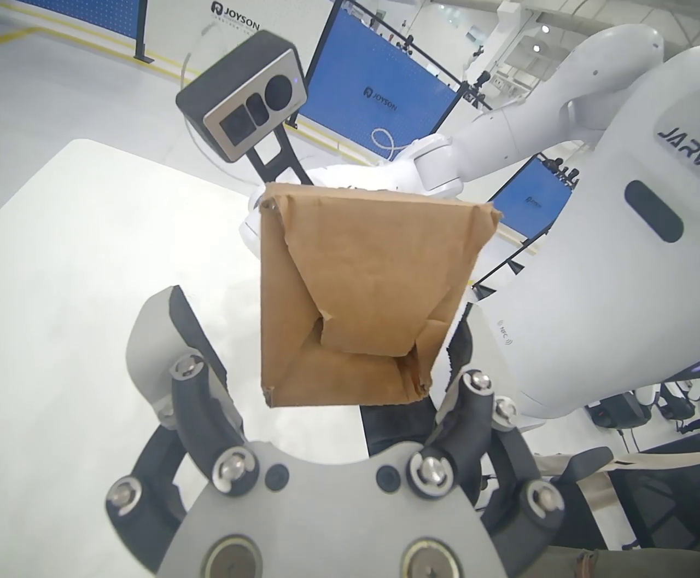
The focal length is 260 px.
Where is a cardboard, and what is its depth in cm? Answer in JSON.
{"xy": [363, 283], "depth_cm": 9.4}
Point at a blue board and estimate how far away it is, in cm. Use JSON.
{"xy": [365, 85], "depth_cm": 250.6}
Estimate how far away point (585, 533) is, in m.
0.62
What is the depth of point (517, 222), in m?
4.04
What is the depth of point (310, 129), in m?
2.81
